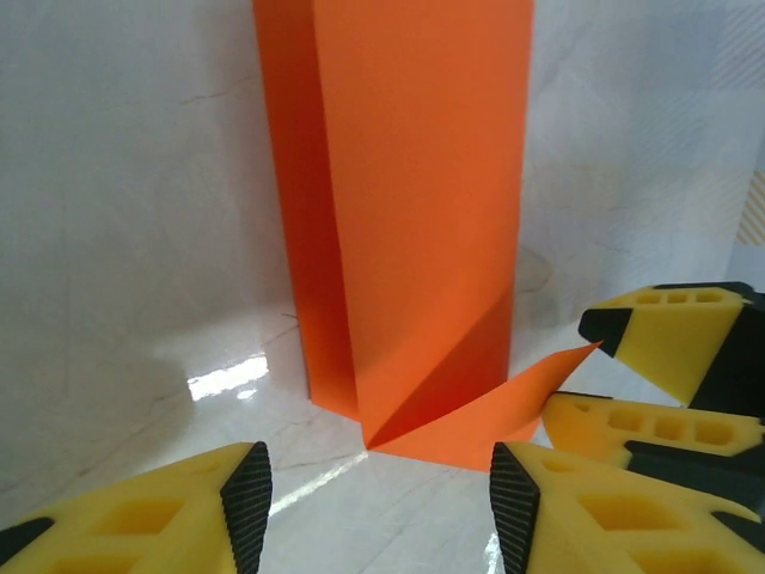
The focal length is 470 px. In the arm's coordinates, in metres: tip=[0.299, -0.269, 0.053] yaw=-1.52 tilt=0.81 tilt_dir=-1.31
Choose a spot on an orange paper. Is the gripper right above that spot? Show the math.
Orange paper: pixel (397, 96)
Where the gripper would land: (281, 404)
Gap right in the image ≈ 0.033 m
Gap up in the image ≈ 0.071 m
Image right, in the arm's axes = (cos(yaw), sin(yaw)) = (cos(-1.52), sin(-1.52)) = (0.051, -0.999)
Image up, in the arm's axes = (-sin(yaw), cos(yaw)) = (0.999, 0.051)
Move = gap right × image right + gap up × image up = 0.033 × (0.051, -0.999) + 0.071 × (0.999, 0.051) = (0.073, -0.029) m
New position = tip + move = (0.299, -0.269) + (0.073, -0.029) = (0.372, -0.298) m
Distance to move = √(0.073² + (-0.029)²) = 0.079 m
Lined up (within 0.02 m)? 0.079 ≥ 0.02, so no
